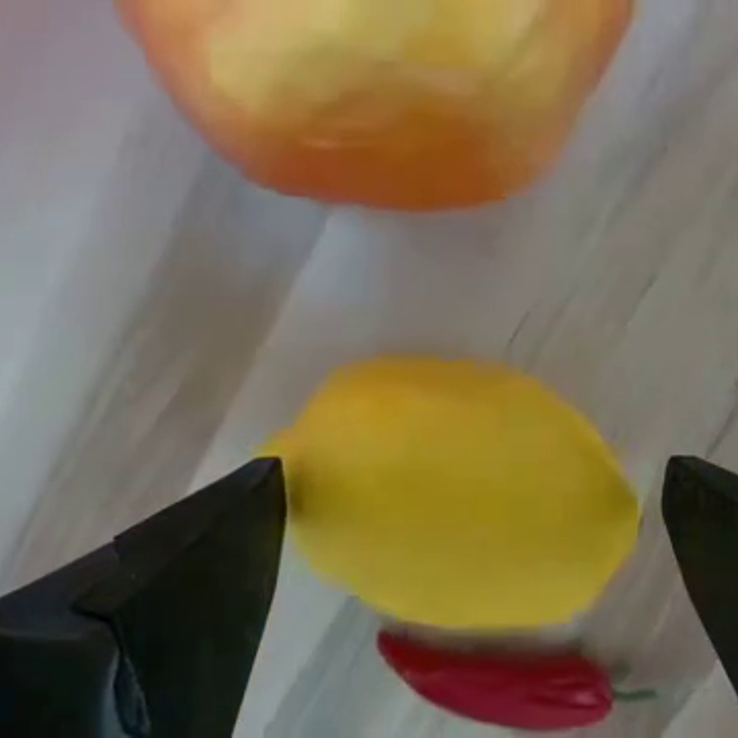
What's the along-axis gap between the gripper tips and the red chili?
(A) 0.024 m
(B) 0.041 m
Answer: A
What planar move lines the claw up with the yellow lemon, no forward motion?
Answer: left: 0.003 m, then up: 0.002 m
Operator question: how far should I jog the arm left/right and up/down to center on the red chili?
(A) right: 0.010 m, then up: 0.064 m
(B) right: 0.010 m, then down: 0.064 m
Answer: B
